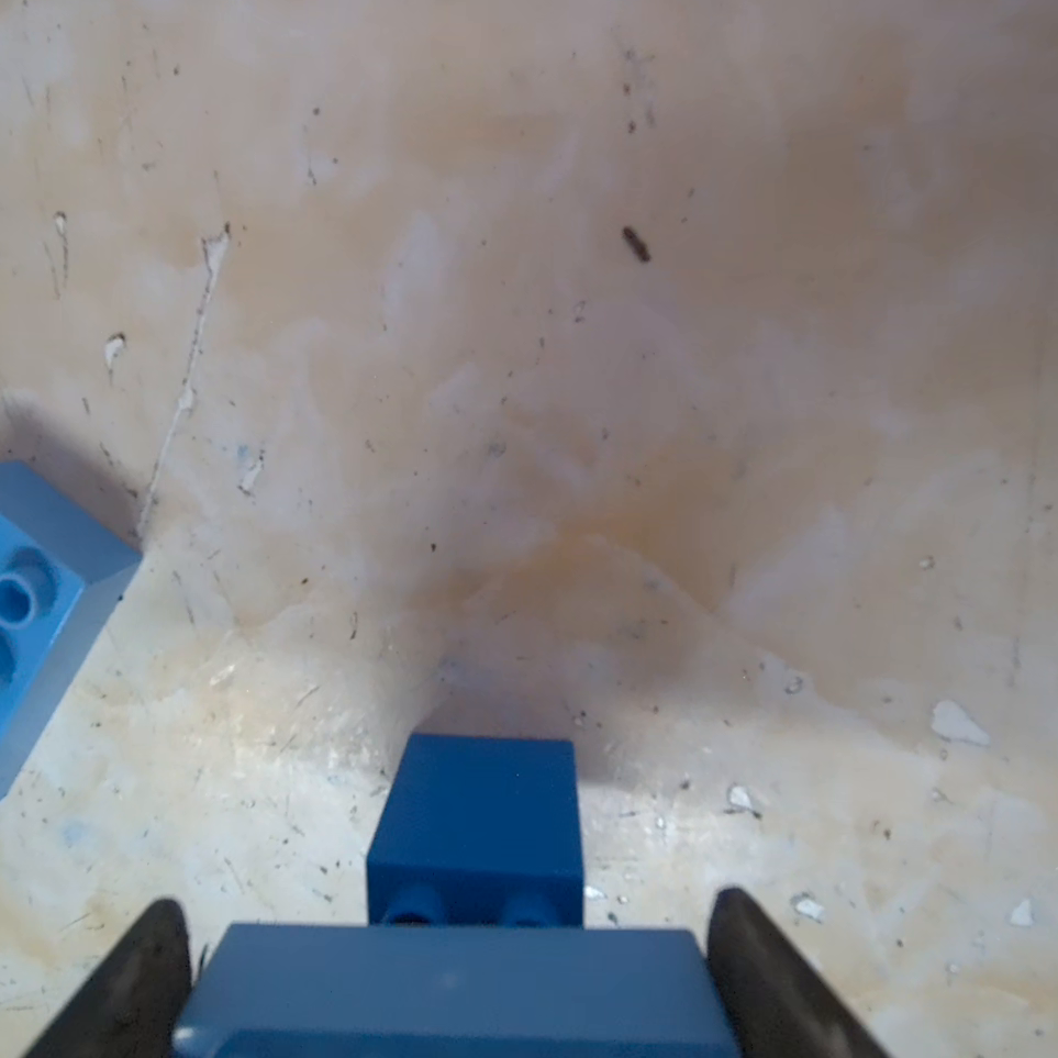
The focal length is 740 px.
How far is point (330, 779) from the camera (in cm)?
14.9
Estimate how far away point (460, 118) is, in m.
0.126
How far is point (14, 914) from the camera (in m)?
0.165
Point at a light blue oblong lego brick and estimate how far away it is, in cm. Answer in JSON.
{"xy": [454, 1034], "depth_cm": 7.8}
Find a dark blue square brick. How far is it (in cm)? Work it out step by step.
Location: (477, 817)
Opposite edges: (377, 828), (581, 831)
Span in pixels = √((581 - 377)² + (831 - 828)²) = 204 px
Real span ≈ 3.1 cm
Depth = focal length · real span / span in pixels = 740 · 3.1 / 204 = 11.2 cm
